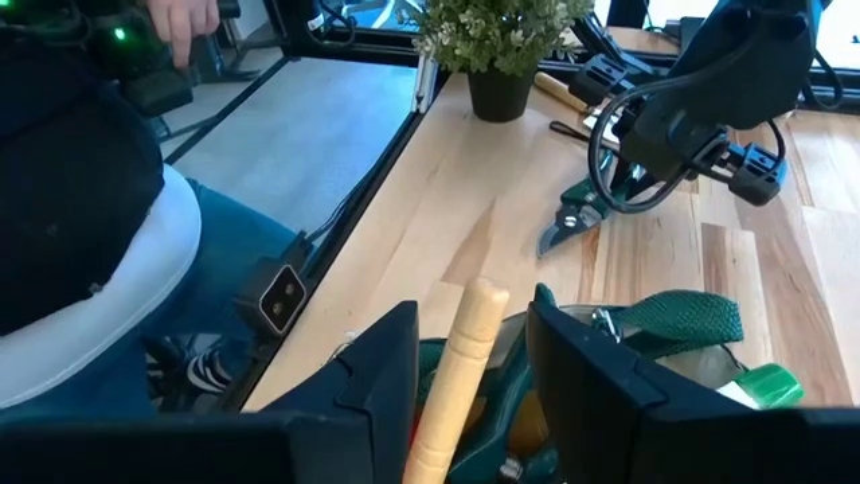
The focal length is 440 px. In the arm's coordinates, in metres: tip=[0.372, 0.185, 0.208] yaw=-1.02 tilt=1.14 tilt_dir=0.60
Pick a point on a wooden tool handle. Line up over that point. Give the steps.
Wooden tool handle: pixel (458, 363)
Spot straight below the gripper: (490, 450)
Gap right in the picture ~ -0.009 m
Gap up in the picture ~ 0.009 m
Picture right, in the arm's axes = (cos(yaw), sin(yaw)) = (cos(-1.02), sin(-1.02)) = (0.523, -0.852)
Picture up, in the arm's axes = (-sin(yaw), cos(yaw)) = (0.852, 0.523)
Move = gap right * picture right + gap up * picture up = -0.009 * (0.523, -0.852) + 0.009 * (0.852, 0.523) = (0.003, 0.012) m
Target = tip + move = (0.372, 0.185) + (0.003, 0.012) = (0.375, 0.197) m
Length of the move = sqrt(0.003**2 + 0.012**2) = 0.012 m
Lined up before moving (within 0.02 m)? 0.012 < 0.02, so yes
